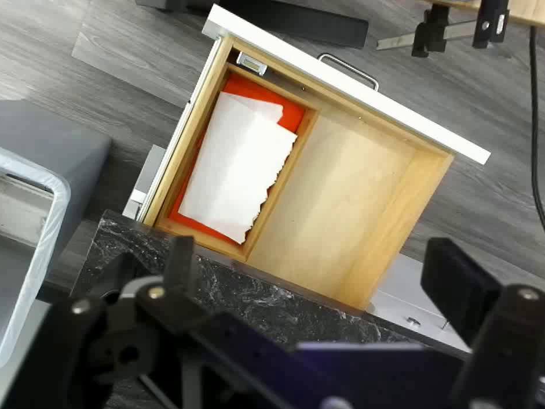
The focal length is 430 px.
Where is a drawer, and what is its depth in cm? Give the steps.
Position in the image: (369, 160)
Endpoints: (182, 115), (408, 235)
Apparent size = √((408 - 182)² + (235 - 115)²) = 256 px
Real size ≈ 39.0 cm
Depth = focal length · real size / apparent size = 430 · 39.0 / 256 = 65.5 cm
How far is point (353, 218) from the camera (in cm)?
72.9
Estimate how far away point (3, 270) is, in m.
0.958
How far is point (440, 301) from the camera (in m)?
0.149
